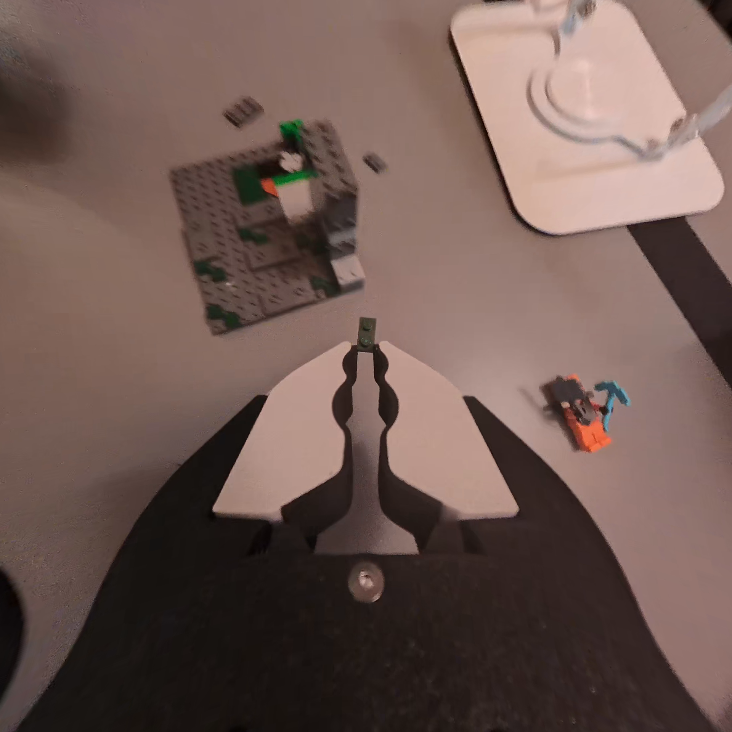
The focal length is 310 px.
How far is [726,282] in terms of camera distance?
218mm

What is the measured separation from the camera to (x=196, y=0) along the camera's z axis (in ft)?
0.85

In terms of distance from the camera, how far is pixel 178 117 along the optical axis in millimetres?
231

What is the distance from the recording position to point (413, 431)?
83 mm

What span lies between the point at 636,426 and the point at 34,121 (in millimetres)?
464

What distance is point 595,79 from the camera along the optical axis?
0.24m

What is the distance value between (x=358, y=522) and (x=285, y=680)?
0.454 feet

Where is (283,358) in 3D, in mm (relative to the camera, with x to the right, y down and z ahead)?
(-51, -4, 191)

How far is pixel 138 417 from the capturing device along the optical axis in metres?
0.18

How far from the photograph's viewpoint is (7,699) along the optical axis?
0.476ft

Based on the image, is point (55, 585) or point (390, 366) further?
point (55, 585)

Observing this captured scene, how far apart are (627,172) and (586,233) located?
0.06m

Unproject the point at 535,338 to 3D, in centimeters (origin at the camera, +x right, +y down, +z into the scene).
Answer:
(11.1, -1.8, 20.1)

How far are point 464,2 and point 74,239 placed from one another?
0.38 metres

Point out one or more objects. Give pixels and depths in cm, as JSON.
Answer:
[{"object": "small dark green plate", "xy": [366, 333], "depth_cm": 14.3}, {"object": "blue pickaxe", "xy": [612, 391], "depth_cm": 16.9}]

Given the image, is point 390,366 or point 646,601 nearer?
point 390,366

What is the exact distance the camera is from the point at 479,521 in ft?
0.20

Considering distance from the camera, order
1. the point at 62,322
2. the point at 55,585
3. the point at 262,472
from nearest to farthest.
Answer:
the point at 262,472, the point at 55,585, the point at 62,322
